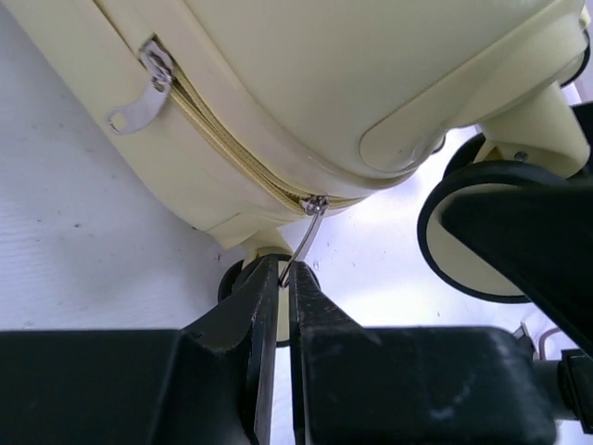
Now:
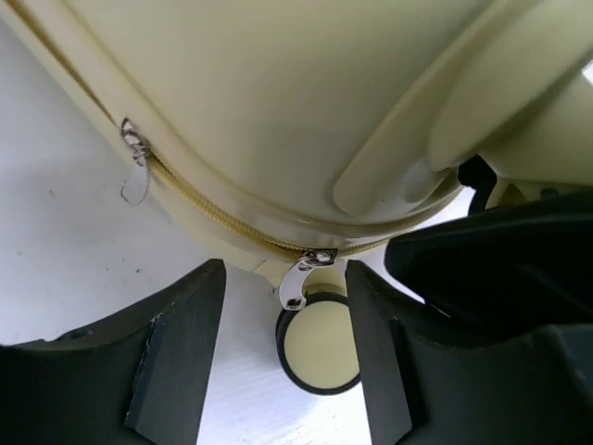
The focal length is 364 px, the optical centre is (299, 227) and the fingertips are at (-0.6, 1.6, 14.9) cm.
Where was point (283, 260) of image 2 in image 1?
[279, 209]
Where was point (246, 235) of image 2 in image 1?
[258, 176]
